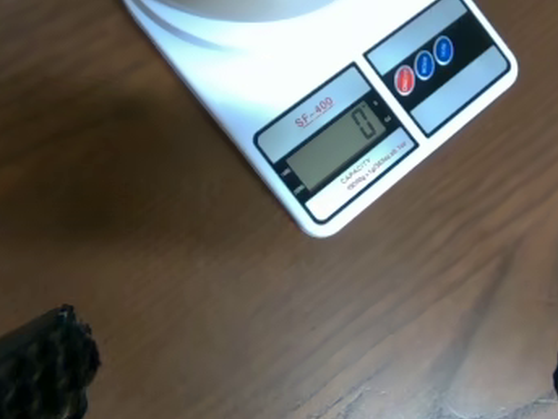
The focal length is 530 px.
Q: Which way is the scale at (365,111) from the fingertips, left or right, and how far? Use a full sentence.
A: The lateral move that lines the hand up with the scale at (365,111) is 0.018 m to the right.
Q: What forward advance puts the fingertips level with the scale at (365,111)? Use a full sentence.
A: The approach-axis offset between the TCP and the scale at (365,111) is 0.186 m.
